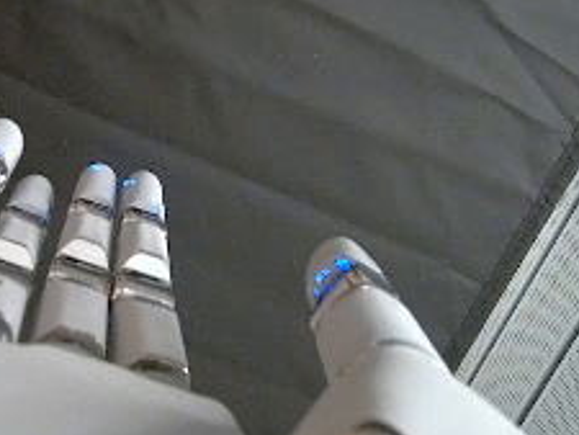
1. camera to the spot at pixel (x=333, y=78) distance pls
about 71.0 centimeters
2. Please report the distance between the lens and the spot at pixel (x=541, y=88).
about 79.5 centimeters
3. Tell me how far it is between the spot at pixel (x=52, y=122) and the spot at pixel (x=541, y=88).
about 59.6 centimeters
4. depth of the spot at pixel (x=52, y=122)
about 62.4 centimeters
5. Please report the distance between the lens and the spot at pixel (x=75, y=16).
about 60.3 centimeters
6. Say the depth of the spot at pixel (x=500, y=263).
about 85.0 centimeters
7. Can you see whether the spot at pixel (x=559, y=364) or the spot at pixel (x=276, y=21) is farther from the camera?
the spot at pixel (x=559, y=364)
